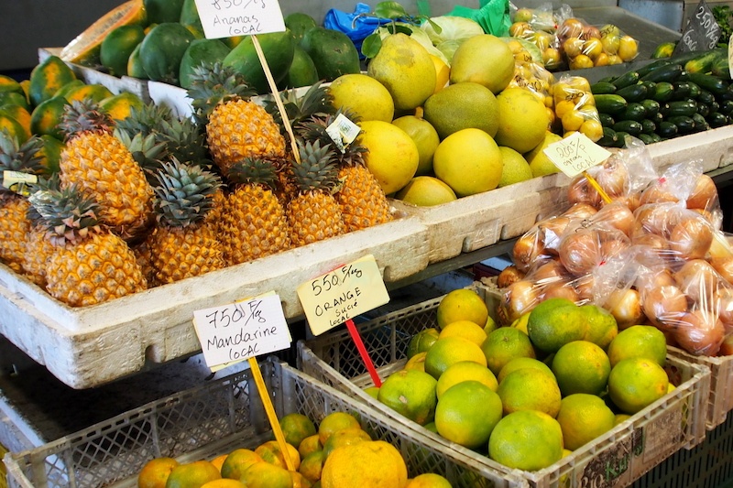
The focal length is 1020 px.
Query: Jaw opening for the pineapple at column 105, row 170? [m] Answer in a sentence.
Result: The width of the pineapple at column 105, row 170 is 0.10 m.
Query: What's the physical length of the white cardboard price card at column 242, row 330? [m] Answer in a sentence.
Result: Measured end to end, the white cardboard price card at column 242, row 330 is approximately 0.11 m.
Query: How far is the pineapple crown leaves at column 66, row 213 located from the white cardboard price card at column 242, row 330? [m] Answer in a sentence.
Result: The Euclidean distance from the pineapple crown leaves at column 66, row 213 to the white cardboard price card at column 242, row 330 measures 0.25 m.
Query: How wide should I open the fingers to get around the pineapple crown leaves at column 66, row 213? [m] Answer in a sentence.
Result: The pineapple crown leaves at column 66, row 213 has a width of 0.09 m.
